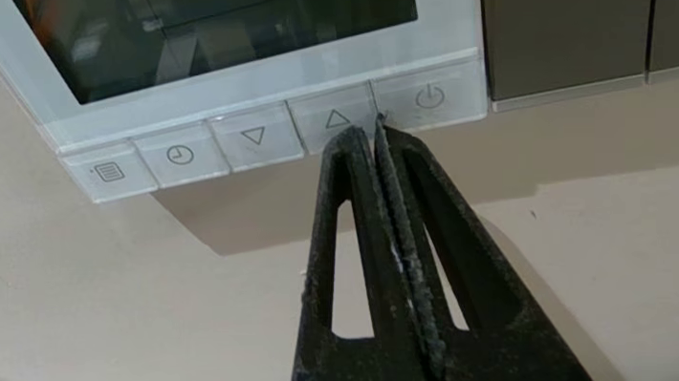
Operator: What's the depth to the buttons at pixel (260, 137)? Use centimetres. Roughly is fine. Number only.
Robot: 12
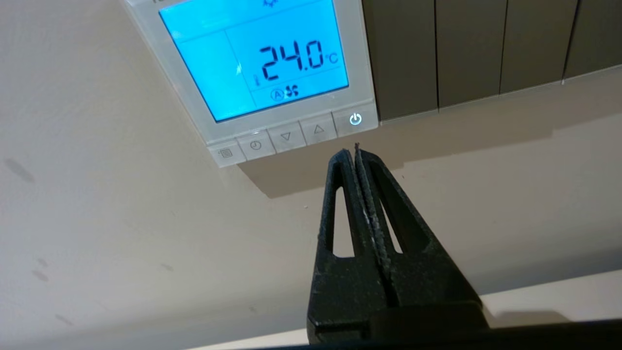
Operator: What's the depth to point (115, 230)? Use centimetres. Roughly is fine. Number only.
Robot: 21
